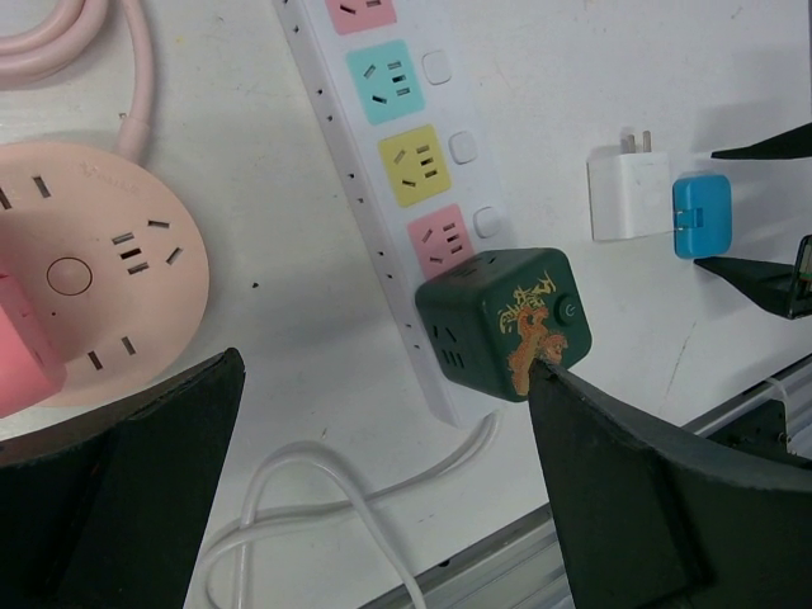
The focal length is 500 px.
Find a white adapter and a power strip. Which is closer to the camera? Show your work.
White adapter: at (629, 183), depth ~ 32.6 cm
Power strip: at (385, 79), depth ~ 23.8 cm
Depths: 23.8 < 32.6
Closer: power strip
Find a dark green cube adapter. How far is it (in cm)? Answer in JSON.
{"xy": [503, 311], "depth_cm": 20.9}
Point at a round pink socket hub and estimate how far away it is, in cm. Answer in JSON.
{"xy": [103, 248], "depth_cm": 19.0}
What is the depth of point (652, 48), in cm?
37.0
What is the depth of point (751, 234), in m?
0.45
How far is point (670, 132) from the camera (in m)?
0.39
